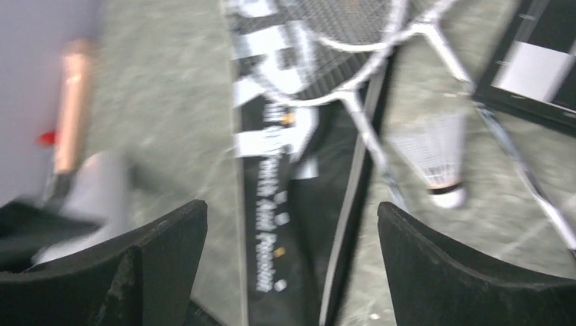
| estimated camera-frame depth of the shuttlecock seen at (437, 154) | 10.7 in |
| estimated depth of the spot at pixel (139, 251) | 3.5 in |
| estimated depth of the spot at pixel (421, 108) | 11.9 in |
